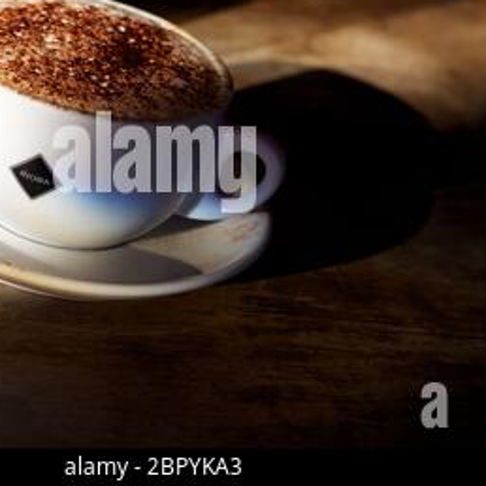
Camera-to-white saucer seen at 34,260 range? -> 49.3cm
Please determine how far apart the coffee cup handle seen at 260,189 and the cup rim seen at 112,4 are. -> 9.4cm
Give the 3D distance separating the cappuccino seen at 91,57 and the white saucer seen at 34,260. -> 7.5cm
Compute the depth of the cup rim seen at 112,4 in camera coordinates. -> 55.0cm
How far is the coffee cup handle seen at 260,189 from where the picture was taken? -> 52.7cm
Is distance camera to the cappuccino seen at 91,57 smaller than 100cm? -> yes
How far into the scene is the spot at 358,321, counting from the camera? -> 50.3cm
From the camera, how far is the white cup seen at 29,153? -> 47.3cm
